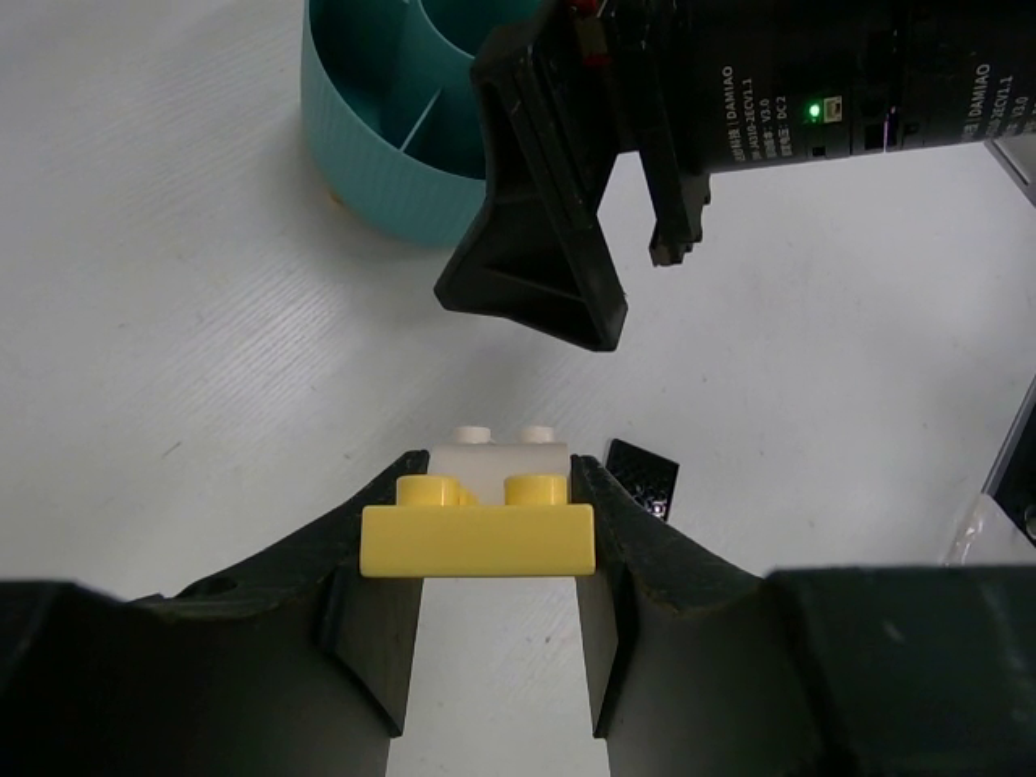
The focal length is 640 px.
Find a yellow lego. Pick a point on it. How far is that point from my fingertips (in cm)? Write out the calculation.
Where the fingertips would meet: pixel (497, 466), depth: about 14.9 cm
Yellow lego: pixel (437, 533), depth: about 8.8 cm
Forward = object depth - fingertip depth = 8.8 - 14.9 = -6.1 cm
Right of the fingertips: about -0.6 cm
Down from the fingertips: about 0.3 cm
Straight-line distance = sqrt(forward^2 + right^2 + down^2) = sqrt((-6.1)^2 + (-0.6)^2 + 0.3^2) = 6.1 cm
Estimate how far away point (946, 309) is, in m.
0.536
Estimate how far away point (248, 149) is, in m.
0.345
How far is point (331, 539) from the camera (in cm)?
9.3
